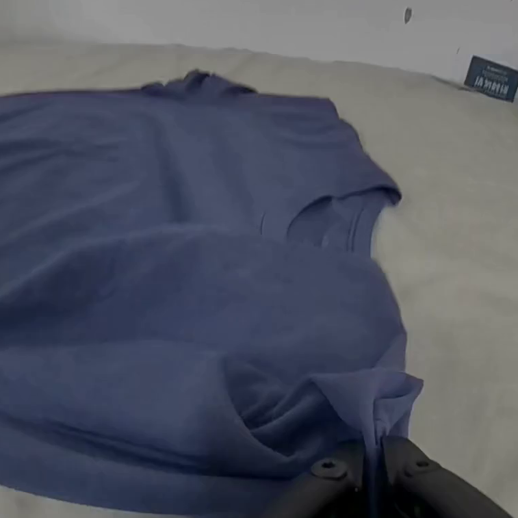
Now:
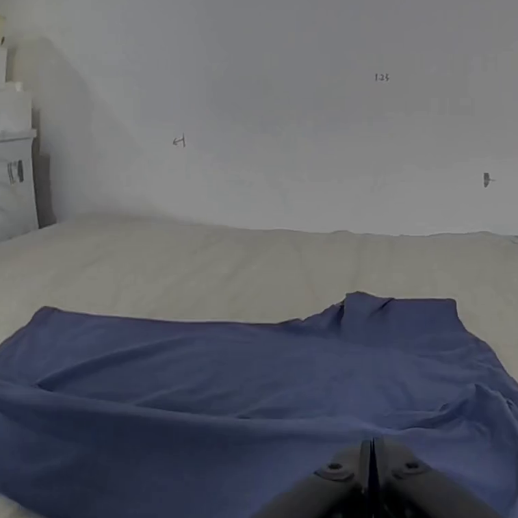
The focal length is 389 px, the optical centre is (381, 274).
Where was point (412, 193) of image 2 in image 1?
[323, 19]
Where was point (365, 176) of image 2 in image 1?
out of view
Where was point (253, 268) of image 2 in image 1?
[124, 68]
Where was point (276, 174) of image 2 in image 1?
out of view
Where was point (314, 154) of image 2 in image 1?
out of view
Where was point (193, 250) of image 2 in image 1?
[71, 58]
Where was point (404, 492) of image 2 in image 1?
on the gripper
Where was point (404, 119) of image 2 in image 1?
out of view
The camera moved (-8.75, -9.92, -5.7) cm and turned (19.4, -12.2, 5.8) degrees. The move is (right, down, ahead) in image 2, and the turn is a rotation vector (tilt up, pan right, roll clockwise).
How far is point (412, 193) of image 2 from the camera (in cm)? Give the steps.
Match in image 1: (323, 19)
Lens distortion: too large to triangulate
Depth ~ 117.4 cm
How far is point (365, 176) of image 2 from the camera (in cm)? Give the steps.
Match in image 1: out of view, so can't triangulate
Depth ~ 115.6 cm
